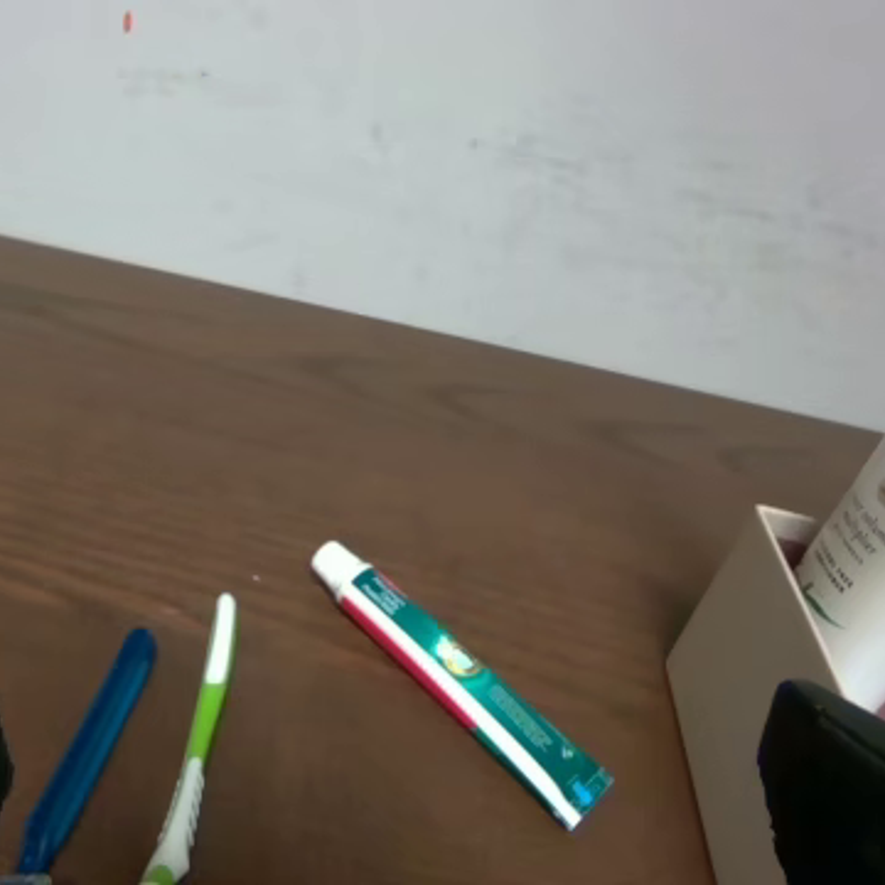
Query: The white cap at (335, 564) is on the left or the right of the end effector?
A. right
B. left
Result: B.
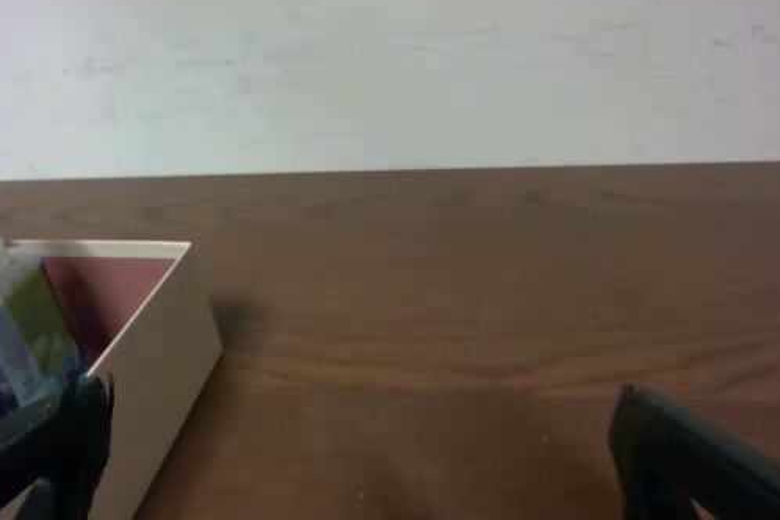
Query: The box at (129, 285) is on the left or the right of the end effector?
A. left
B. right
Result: A.
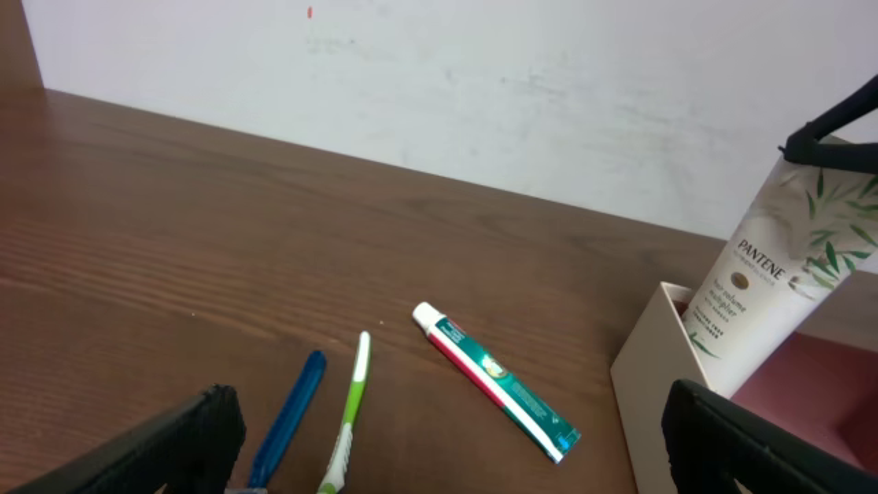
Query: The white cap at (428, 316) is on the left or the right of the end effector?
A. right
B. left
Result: B.
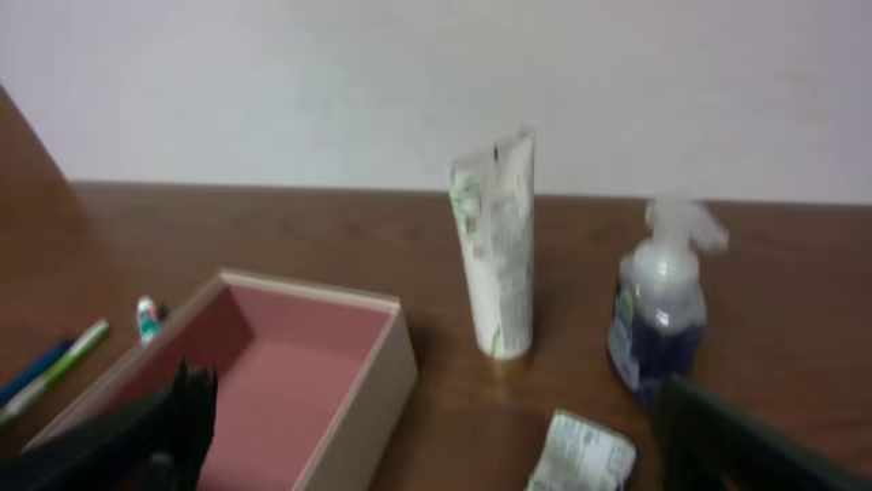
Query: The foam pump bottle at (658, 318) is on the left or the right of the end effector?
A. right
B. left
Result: A.
